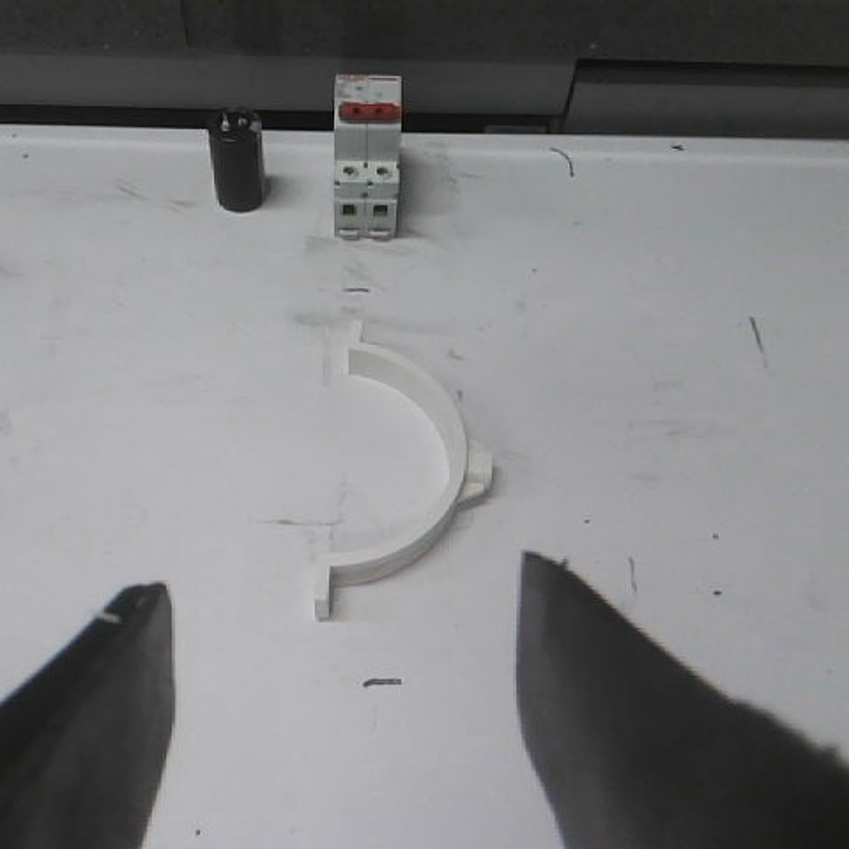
Q1. To put the black cylinder at [236, 128] on the opposite side of the breaker in the camera's view, should it be moved right or left?
A1. right

Q2. Which way must the camera pan, left or right, for the black cylinder at [236, 128] to arrive at the middle of the frame?
A2. left

